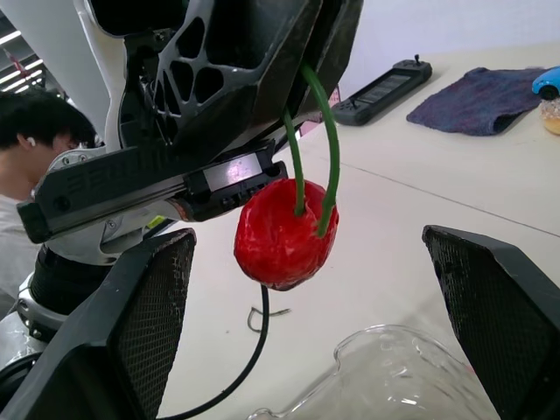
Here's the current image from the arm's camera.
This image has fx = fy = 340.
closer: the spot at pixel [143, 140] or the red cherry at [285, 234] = the red cherry at [285, 234]
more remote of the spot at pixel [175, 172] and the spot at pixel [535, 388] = the spot at pixel [175, 172]
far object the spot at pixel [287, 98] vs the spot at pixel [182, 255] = the spot at pixel [182, 255]
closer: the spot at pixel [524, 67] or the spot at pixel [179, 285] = the spot at pixel [179, 285]
